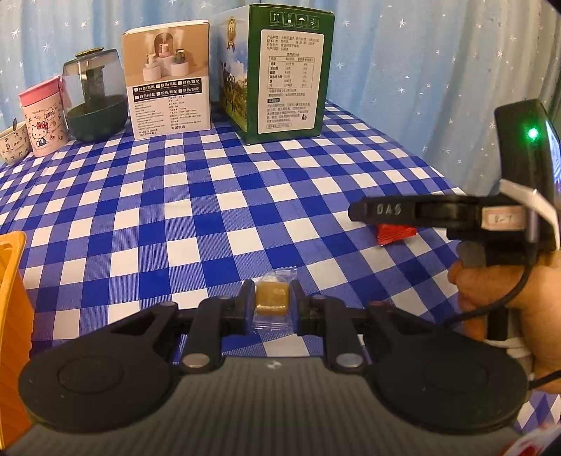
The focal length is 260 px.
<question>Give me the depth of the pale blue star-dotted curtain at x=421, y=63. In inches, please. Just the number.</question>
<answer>22.9</answer>
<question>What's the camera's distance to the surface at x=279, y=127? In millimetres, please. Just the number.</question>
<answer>363</answer>
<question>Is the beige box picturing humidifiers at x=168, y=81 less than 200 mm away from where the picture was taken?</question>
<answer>Nope.</answer>
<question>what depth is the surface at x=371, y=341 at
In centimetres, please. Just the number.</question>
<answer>8.1</answer>
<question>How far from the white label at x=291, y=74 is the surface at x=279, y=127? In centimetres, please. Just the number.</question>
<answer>8.1</answer>
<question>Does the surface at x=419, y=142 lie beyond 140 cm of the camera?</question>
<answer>Nope.</answer>
